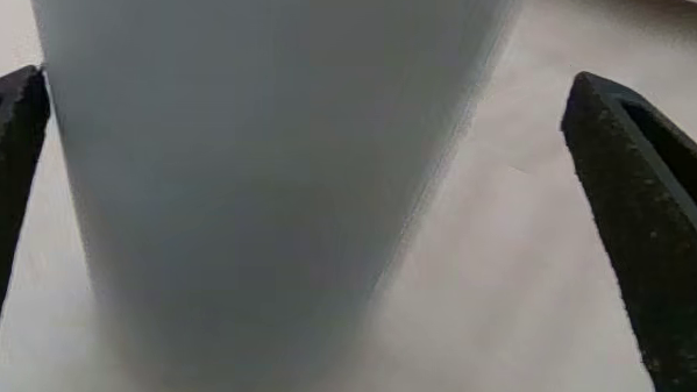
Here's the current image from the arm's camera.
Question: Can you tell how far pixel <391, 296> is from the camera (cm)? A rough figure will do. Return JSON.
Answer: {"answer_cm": 18}

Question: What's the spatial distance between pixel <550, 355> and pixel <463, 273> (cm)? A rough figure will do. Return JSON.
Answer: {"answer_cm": 3}

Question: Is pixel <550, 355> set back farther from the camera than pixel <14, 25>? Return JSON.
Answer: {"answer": false}

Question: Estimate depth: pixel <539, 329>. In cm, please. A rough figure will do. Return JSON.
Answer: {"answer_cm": 18}

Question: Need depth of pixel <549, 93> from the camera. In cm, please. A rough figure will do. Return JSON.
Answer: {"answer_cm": 25}

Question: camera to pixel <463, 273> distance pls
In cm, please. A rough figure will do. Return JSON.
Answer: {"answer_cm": 19}

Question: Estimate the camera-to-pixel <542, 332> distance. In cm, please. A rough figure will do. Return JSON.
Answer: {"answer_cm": 18}

